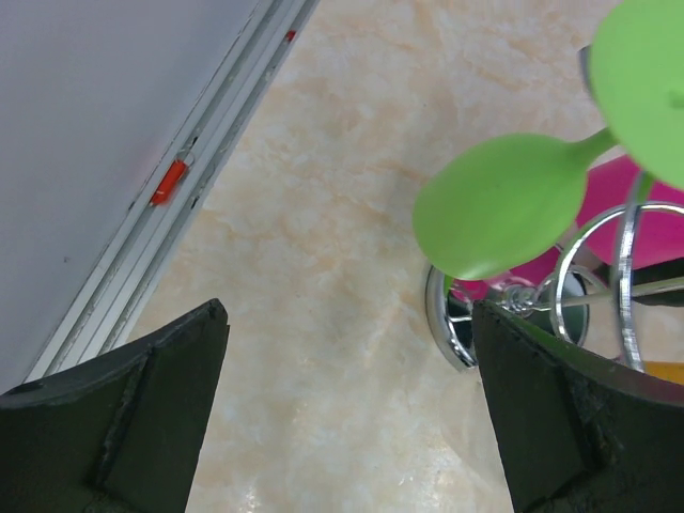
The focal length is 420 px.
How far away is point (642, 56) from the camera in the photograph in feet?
0.456

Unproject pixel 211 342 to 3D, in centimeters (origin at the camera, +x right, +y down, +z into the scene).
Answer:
(-4.3, 2.7, 13.2)

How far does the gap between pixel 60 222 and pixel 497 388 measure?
12.14 inches

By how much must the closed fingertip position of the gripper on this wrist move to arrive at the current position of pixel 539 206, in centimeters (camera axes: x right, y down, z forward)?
(9.3, -4.4, 5.5)

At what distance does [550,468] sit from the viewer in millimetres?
91

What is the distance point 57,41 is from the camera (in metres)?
0.224

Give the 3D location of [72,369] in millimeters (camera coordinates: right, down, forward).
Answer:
(-59, 24, 88)

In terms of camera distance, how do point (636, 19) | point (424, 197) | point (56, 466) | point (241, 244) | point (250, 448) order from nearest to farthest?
point (56, 466), point (636, 19), point (424, 197), point (250, 448), point (241, 244)

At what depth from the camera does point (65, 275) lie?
0.326 meters

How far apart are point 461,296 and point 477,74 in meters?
0.233

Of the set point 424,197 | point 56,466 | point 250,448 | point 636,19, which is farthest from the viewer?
point 250,448

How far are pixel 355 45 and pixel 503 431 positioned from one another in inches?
15.11

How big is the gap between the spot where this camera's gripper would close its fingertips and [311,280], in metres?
0.202

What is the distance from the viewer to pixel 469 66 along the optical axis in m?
0.421

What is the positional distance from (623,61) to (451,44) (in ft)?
1.063

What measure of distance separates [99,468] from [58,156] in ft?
0.839

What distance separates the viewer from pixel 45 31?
0.215 metres

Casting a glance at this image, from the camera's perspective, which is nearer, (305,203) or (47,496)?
(47,496)

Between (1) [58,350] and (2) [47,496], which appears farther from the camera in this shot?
(1) [58,350]

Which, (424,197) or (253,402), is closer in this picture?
(424,197)

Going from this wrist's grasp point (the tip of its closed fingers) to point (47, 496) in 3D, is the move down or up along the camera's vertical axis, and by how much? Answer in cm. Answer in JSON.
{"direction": "down", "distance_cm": 1.9}

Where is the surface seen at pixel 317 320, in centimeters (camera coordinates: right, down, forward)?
(-2.4, 5.1, 34.3)

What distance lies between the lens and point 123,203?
361 millimetres

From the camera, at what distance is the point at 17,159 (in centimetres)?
23.4

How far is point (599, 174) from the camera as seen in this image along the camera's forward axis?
12.31 inches

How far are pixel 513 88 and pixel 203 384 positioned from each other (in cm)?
42.5

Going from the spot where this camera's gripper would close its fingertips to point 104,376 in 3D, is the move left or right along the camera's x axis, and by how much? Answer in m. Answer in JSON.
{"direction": "left", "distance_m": 0.049}
